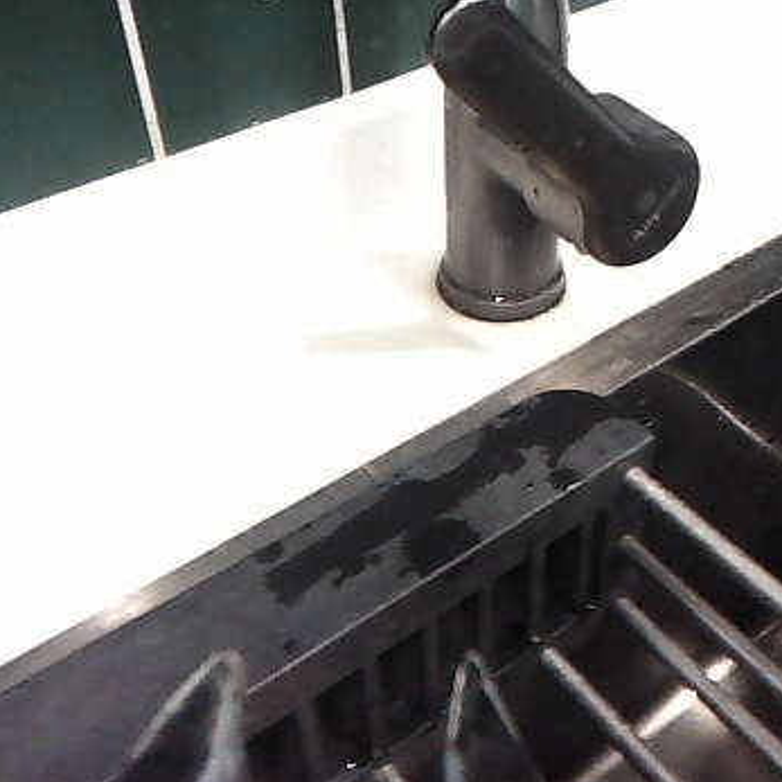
| distance, fingertips to the faucet at column 508, row 84 | 170 millimetres |
